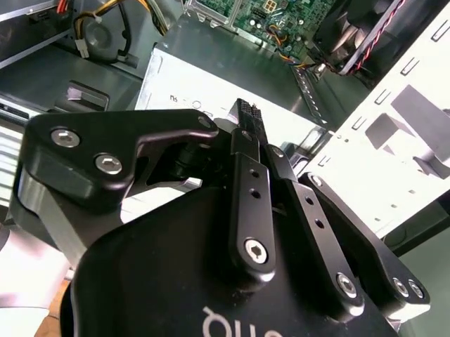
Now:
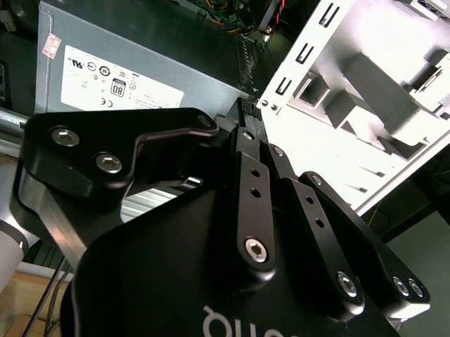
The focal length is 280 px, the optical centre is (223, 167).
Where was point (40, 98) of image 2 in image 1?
hidden
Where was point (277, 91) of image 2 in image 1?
[352, 127]
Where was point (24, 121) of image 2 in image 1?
hidden
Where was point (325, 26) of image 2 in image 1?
[404, 75]
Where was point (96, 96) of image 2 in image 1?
hidden
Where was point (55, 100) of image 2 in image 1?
hidden
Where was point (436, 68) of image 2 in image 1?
out of view
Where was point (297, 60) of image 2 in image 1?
[375, 102]
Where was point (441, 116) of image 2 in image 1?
out of view
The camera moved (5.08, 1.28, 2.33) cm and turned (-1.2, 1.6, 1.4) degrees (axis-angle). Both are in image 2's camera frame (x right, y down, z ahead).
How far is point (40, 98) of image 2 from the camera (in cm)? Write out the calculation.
Same point in image 1: hidden, so can't triangulate
Depth by eye ≈ 19.3 cm
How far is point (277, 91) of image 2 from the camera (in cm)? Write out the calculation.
Same point in image 1: (352, 127)
Lens distortion: small
Without the rotation = (352, 127) rotated by (1.2, -1.6, -1.4) degrees = (342, 119)
Shift in x = 342 - 277 = 65 px
Pixels from centre = 342 - 223 = 119 px
Depth = (focal length × move right - pixels from centre × move ahead) / shift = (280 × 5.08 - 119 × 2.33) / 65 = (1422.4 - 277.27) / 65 = 1145.13 / 65 = 17.6 cm
